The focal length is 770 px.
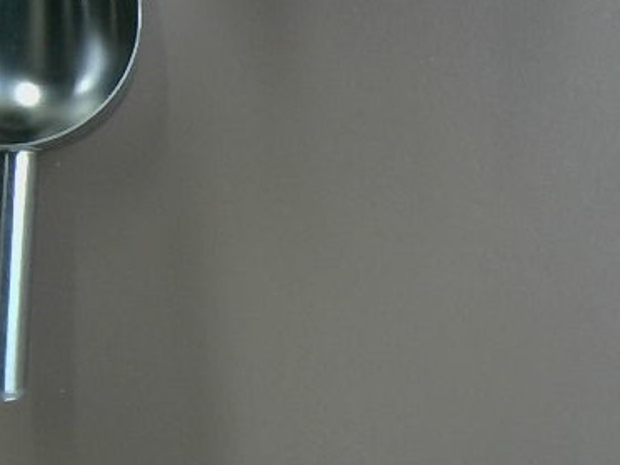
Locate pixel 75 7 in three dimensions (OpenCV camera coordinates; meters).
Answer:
(-0.092, -0.089, 0.315)

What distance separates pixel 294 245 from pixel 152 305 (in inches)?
2.66

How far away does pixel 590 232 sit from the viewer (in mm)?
333

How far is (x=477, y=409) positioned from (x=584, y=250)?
8.6cm

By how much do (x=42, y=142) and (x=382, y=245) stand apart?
0.473ft

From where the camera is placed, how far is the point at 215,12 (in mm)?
330

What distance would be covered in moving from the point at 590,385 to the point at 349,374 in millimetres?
110

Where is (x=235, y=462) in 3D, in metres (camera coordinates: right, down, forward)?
(-0.033, 0.104, 0.354)

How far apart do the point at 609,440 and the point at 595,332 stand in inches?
2.03

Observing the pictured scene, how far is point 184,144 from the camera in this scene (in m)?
0.338

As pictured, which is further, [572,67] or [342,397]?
[342,397]

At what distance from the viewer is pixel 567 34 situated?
12.70 inches

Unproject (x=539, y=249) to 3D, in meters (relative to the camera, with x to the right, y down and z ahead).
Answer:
(0.102, 0.007, 0.335)

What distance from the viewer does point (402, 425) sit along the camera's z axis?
34.8cm

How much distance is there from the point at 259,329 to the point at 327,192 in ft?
0.223

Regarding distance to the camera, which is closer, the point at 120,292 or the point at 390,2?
the point at 390,2

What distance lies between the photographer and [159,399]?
0.352 meters

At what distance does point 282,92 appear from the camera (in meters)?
0.333

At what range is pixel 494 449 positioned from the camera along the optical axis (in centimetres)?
34.7

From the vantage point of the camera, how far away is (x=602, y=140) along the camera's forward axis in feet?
1.074
